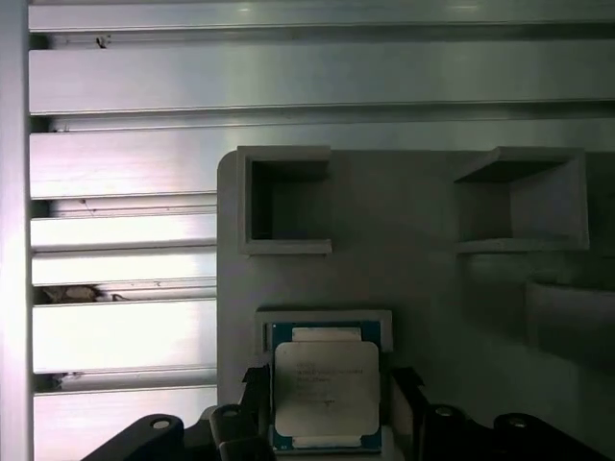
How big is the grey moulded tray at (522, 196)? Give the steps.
Physical size ≈ 5.0 cm
Opposite edges: (458, 201), (586, 197)
Apparent size = sqrt((586 - 458)^2 + (201 - 197)^2) = 128 px
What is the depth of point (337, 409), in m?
0.15
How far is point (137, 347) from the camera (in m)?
0.17
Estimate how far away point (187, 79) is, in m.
0.18
